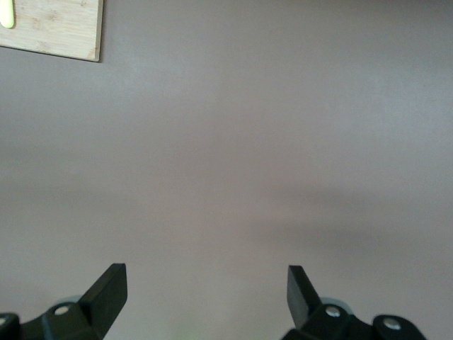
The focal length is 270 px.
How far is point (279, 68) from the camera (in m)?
0.517
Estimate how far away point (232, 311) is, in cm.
62.7
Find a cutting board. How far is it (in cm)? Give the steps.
Position in the image: (59, 27)
Endpoints: (15, 24), (100, 30)
Apparent size = √((100 - 15)² + (30 - 24)²) = 85 px
Real size ≈ 16.1 cm
Distance = focal length · real size / apparent size = 270 · 16.1 / 85 = 51.1 cm
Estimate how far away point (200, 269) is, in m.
0.608
